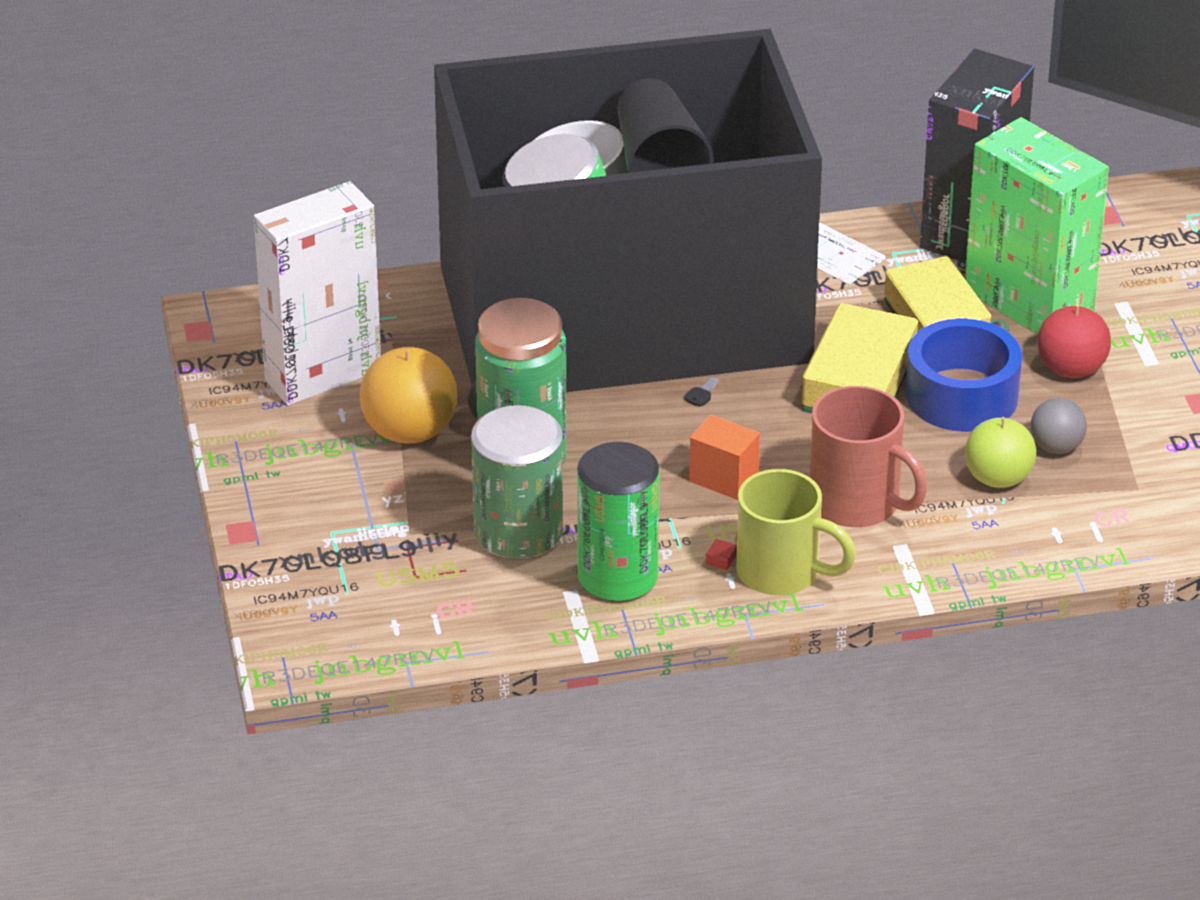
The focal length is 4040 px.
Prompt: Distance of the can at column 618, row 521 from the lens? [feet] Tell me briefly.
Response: 10.6 feet.

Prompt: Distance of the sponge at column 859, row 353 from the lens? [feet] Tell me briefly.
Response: 11.5 feet.

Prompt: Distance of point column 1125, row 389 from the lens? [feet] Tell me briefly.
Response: 11.5 feet.

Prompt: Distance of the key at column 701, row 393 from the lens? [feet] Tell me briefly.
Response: 11.5 feet.

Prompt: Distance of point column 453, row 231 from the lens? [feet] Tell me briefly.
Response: 11.5 feet.

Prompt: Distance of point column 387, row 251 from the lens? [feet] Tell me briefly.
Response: 16.5 feet.

